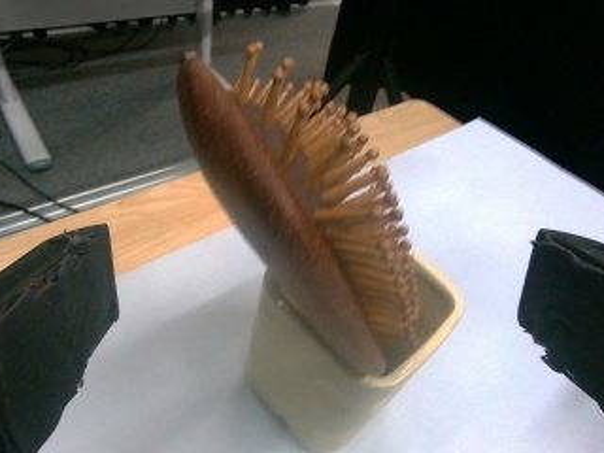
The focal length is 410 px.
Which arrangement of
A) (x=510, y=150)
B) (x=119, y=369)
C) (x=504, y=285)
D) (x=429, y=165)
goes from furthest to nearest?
(x=510, y=150) > (x=429, y=165) > (x=504, y=285) > (x=119, y=369)

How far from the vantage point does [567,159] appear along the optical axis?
1106 mm

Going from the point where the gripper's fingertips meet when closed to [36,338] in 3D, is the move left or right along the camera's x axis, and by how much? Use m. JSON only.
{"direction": "left", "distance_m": 0.044}

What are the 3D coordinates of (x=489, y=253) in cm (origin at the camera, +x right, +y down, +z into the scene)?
(17.9, 2.6, 40.0)

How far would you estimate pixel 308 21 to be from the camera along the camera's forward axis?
2.284 meters

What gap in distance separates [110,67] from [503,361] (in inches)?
70.29

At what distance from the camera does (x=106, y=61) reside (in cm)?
165.6

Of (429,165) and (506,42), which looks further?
(506,42)

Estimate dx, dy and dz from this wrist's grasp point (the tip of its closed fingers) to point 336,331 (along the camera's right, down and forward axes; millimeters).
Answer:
(7, 23, 6)

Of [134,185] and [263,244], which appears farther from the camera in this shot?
[134,185]

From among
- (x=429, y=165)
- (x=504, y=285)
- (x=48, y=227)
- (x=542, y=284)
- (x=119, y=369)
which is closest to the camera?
(x=542, y=284)

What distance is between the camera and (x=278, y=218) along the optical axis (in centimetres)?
9.1

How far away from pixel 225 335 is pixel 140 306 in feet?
0.215

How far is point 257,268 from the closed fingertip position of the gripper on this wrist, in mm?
225

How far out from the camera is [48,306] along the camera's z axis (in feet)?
0.209

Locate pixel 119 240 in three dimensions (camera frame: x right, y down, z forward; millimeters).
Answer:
(-159, 12, 348)

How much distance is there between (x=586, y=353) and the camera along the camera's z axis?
75 mm

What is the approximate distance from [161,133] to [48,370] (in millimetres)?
1473

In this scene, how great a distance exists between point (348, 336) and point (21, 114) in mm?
1550

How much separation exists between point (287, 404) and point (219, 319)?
0.088m

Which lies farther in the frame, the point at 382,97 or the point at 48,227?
the point at 382,97

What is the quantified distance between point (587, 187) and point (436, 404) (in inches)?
14.77

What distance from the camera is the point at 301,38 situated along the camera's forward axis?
6.962 ft

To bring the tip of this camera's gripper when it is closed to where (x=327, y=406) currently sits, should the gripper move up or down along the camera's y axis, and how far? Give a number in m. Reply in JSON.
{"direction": "down", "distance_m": 0.081}

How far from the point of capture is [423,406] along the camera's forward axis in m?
0.284

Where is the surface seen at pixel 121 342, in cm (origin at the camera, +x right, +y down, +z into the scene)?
(-12.2, 7.9, 27.1)

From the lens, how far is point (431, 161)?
0.488m
